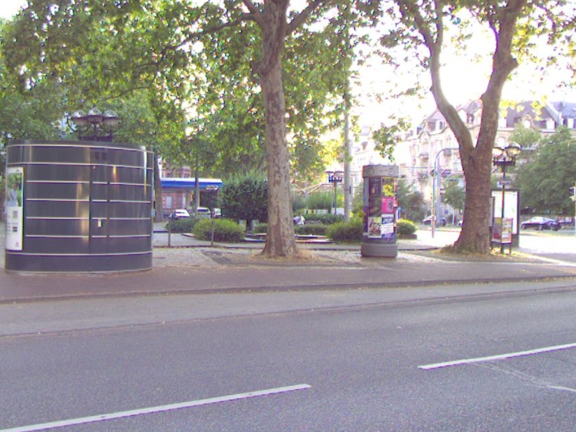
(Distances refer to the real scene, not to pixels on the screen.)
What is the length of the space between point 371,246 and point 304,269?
19.6 ft

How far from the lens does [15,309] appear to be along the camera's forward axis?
33.8 ft

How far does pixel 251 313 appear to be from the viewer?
35.6ft

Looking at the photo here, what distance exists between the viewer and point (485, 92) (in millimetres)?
23573

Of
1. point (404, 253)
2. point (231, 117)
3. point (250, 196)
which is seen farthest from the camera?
point (250, 196)

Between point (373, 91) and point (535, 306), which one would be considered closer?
point (535, 306)

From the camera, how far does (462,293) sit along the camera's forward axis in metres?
14.2

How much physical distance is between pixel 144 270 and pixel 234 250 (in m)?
5.27

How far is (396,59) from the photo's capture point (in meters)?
33.9

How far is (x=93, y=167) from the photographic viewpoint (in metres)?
14.2

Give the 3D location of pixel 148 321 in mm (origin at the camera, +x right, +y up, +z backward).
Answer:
(-2030, -1467, -9808)

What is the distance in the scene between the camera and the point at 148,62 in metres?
23.3

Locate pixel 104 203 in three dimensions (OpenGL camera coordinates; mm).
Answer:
(-3917, 249, -14316)

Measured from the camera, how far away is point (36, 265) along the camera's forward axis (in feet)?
45.3

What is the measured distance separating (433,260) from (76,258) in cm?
1007

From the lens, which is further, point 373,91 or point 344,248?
point 373,91

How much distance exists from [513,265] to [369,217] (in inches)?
183

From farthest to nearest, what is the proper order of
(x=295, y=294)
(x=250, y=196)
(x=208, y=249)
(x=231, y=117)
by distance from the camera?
(x=250, y=196), (x=231, y=117), (x=208, y=249), (x=295, y=294)

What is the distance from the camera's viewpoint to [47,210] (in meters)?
13.8

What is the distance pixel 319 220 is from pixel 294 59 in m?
8.39

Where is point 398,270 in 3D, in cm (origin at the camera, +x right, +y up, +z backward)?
(255, -124, -1700)

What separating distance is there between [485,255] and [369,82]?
438 inches

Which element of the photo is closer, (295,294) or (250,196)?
(295,294)
